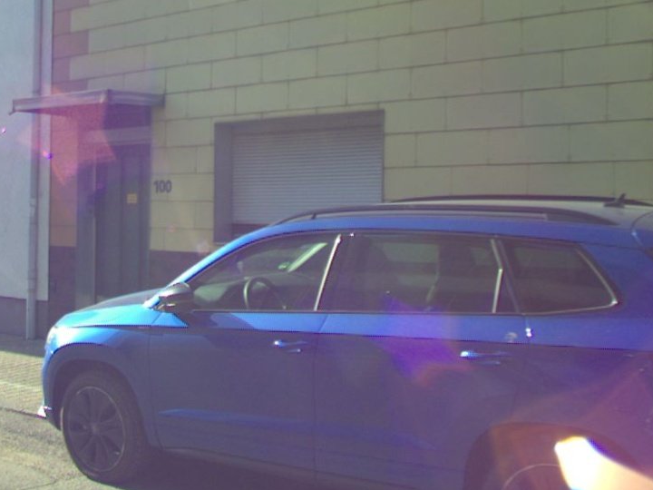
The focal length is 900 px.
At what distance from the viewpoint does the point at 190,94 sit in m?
8.94

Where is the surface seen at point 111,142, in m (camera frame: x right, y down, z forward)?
(-2.32, -1.08, 9.57)

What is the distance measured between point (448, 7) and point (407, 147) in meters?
1.14

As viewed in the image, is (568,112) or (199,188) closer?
(568,112)

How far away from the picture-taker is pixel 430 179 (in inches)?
303

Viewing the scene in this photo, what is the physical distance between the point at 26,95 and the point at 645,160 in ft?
22.0

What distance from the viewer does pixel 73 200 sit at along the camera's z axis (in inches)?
388

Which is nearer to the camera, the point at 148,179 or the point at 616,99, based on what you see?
the point at 616,99

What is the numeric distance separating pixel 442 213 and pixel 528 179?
722 mm

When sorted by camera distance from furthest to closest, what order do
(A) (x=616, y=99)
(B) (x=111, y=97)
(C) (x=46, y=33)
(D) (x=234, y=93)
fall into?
(C) (x=46, y=33) → (B) (x=111, y=97) → (D) (x=234, y=93) → (A) (x=616, y=99)

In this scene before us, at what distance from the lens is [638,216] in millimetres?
6966

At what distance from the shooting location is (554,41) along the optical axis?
7.21 meters

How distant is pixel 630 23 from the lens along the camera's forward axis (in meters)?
6.98

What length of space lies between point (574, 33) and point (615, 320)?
11.6 feet

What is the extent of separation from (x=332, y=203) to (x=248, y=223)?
0.93m

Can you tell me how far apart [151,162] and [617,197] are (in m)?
4.36

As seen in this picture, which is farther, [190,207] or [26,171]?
[26,171]

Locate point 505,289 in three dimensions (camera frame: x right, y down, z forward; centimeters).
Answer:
(74, 18, 422)

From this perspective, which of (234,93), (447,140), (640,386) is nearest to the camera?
(640,386)

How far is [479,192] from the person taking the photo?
24.8ft

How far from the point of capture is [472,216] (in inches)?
297

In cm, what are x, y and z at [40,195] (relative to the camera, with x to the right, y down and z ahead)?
(-330, -54, 1010)

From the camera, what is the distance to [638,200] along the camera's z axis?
6.95 meters
